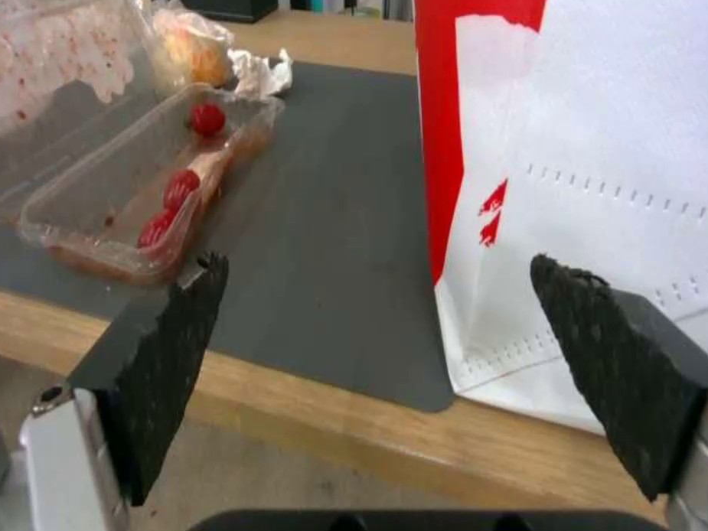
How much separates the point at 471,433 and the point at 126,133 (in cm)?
30.7

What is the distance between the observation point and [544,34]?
129 mm

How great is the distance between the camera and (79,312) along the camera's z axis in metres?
0.225

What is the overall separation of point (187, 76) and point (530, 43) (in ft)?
1.261

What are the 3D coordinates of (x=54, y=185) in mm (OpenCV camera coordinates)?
(-196, -39, 242)

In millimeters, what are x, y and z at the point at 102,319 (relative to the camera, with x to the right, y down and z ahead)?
(-151, 24, 222)

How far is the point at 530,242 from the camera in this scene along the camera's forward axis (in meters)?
0.155

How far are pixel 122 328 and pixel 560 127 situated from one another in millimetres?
146

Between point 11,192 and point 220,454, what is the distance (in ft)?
2.604

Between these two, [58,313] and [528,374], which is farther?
[58,313]

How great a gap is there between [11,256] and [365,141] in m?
0.291

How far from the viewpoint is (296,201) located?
0.307 meters

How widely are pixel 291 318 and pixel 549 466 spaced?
149mm

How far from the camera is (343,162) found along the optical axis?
35.1cm

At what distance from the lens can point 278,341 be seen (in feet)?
0.712

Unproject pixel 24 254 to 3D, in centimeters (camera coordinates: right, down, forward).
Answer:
(-22.7, -0.6, 25.4)

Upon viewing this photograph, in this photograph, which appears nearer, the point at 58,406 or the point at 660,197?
the point at 58,406

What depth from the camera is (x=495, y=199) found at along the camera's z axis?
0.514 ft

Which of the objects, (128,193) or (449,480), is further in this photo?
(128,193)

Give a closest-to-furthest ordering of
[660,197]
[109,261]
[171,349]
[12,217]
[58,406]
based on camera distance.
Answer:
1. [58,406]
2. [171,349]
3. [660,197]
4. [109,261]
5. [12,217]

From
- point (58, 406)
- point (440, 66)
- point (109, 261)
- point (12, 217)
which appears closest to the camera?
point (58, 406)

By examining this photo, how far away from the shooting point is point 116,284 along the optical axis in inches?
9.49

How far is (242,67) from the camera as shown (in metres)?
0.398
